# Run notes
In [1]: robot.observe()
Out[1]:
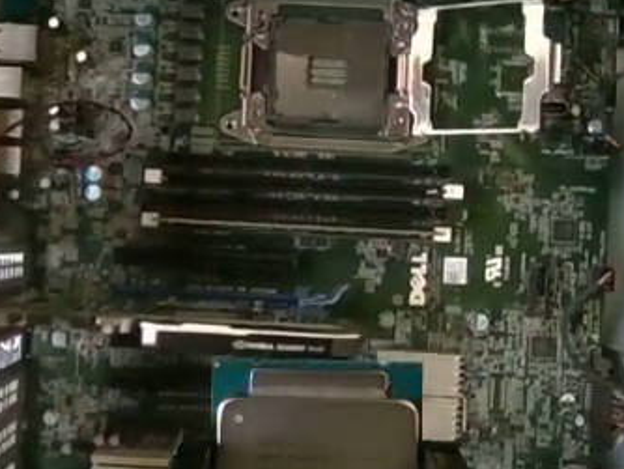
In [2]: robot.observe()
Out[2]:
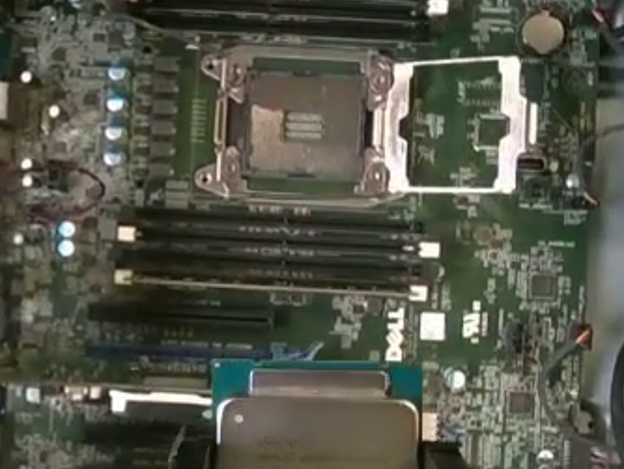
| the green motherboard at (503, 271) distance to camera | 14.6 in |
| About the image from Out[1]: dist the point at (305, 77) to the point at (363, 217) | 2.9 in |
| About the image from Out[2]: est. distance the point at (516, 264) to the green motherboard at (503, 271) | 0.3 in |
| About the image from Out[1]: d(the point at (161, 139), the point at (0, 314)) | 4.6 in |
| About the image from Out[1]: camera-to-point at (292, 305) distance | 14.4 in |
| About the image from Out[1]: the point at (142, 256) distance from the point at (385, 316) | 4.9 in |
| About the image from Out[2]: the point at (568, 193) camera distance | 14.7 in |
